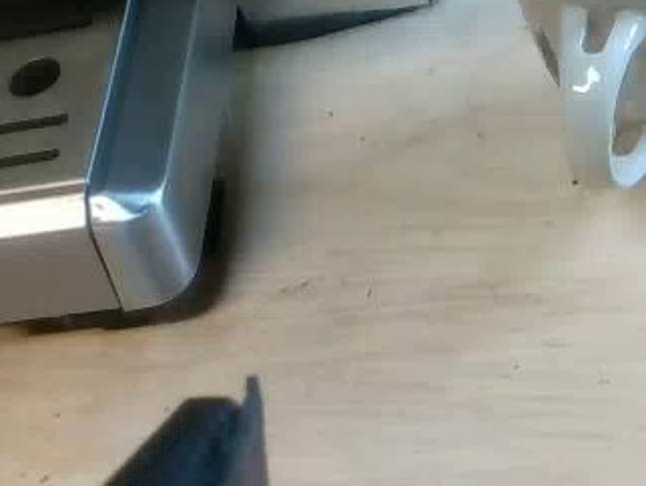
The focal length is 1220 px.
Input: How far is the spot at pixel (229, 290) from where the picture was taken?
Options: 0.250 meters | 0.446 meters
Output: 0.446 meters
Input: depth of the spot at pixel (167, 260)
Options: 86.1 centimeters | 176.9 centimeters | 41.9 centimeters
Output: 41.9 centimeters
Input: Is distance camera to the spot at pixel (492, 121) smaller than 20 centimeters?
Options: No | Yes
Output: No
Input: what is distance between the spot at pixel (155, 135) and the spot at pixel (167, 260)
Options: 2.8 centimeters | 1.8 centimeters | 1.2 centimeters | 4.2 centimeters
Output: 4.2 centimeters
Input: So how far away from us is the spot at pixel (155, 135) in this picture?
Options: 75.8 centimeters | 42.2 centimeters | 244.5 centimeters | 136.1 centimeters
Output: 42.2 centimeters
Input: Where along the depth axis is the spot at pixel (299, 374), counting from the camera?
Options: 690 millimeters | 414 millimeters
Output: 414 millimeters
